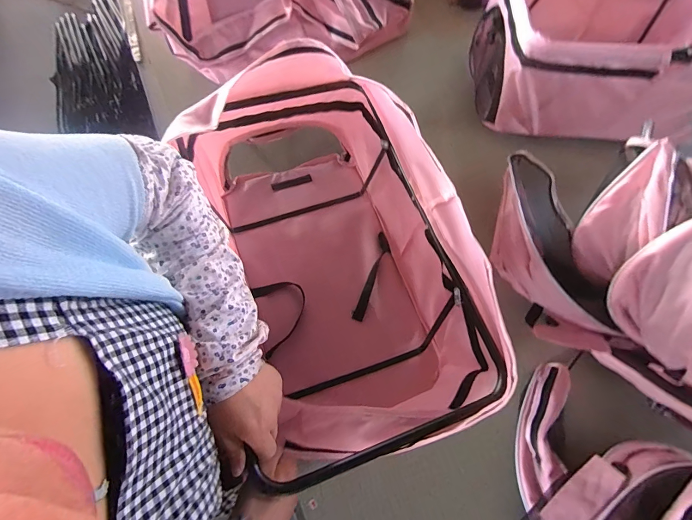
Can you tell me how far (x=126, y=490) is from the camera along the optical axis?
214mm

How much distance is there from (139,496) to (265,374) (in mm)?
158

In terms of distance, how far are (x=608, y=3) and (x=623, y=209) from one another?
0.639m

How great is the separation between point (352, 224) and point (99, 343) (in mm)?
533

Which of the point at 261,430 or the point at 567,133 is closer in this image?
the point at 261,430

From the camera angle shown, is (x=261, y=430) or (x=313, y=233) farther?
(x=313, y=233)

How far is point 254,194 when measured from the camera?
2.373ft

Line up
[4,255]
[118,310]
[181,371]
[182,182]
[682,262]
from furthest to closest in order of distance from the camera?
[682,262] > [182,182] > [181,371] > [118,310] > [4,255]

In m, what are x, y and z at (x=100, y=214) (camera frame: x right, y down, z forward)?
(-0.187, -0.035, 0.257)

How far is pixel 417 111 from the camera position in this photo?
92.7 cm

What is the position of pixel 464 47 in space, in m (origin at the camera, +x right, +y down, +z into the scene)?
(0.308, -0.553, 0.880)

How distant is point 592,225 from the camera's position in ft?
1.778

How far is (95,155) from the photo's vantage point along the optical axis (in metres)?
0.266

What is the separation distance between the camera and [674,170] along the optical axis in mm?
457

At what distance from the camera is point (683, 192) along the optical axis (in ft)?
1.536

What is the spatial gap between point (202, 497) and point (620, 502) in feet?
1.803

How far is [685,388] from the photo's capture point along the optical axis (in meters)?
0.514

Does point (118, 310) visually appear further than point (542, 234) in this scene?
No

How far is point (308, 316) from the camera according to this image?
0.651m

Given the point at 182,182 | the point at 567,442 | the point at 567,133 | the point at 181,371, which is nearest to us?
the point at 181,371

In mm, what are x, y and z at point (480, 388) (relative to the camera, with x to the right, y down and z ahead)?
(183, 175, 458)

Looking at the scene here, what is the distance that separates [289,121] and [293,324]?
36.9 centimetres

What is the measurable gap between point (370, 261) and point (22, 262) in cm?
54.6
